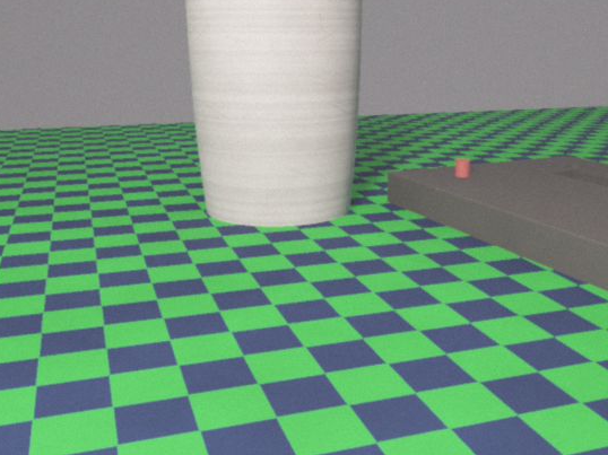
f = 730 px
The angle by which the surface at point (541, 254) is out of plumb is 0 degrees.
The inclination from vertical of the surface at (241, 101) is 3 degrees.
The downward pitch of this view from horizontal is 15 degrees.
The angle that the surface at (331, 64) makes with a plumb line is 2 degrees.
